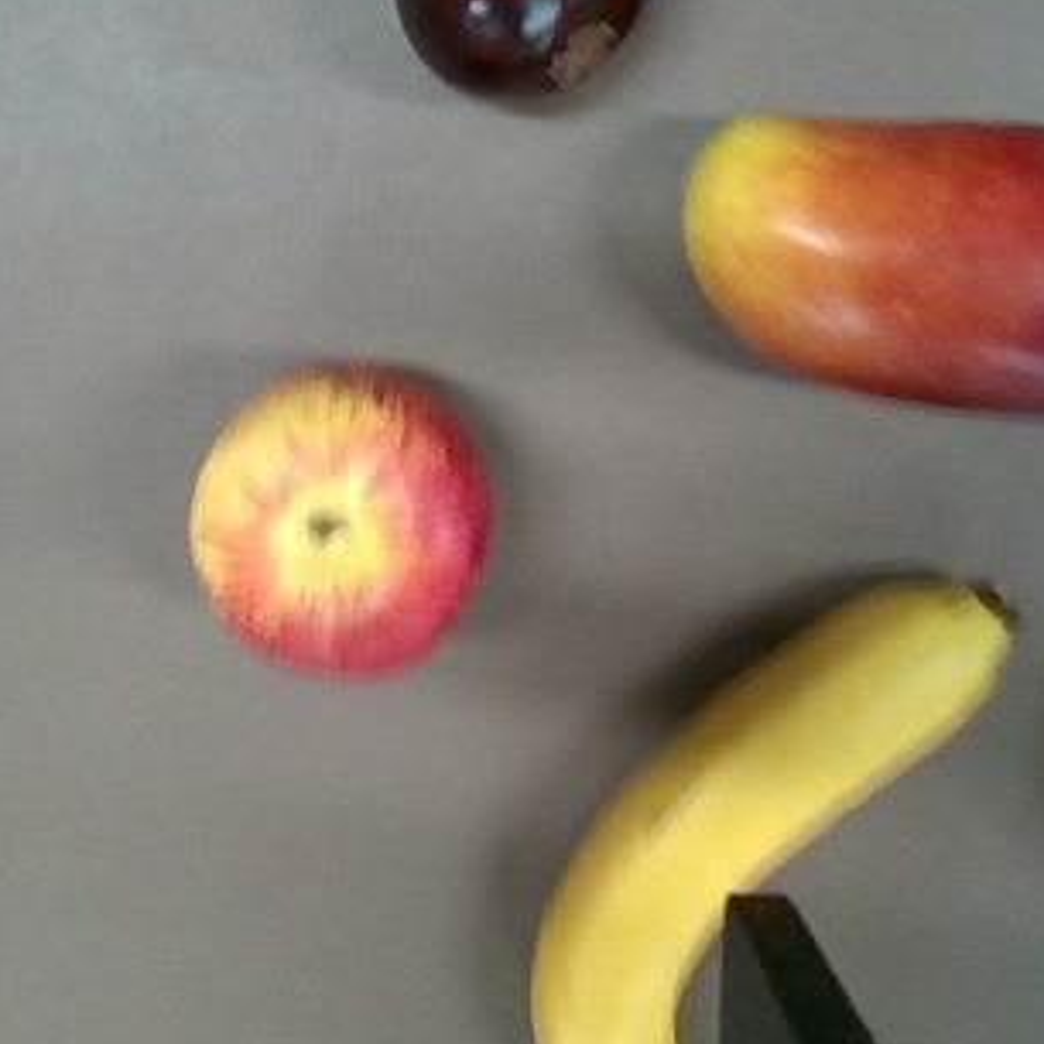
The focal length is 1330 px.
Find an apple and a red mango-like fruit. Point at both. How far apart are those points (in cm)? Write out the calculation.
Apple: pixel (340, 498), depth ≈ 29.8 cm
Red mango-like fruit: pixel (994, 268), depth ≈ 28.4 cm
Difference in the image plane ≈ 15.0 cm
Depth difference = 29.8 - 28.4 = 1.4 cm
Total distance = sqrt(difference in the image plane^2 + depth difference^2) = sqrt(15.0^2 + 1.4^2) = 15.1 cm
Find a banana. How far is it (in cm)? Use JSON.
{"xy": [850, 703], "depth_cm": 32.6}
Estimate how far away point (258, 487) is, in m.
0.299
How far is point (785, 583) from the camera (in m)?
0.360
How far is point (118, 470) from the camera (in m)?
0.366
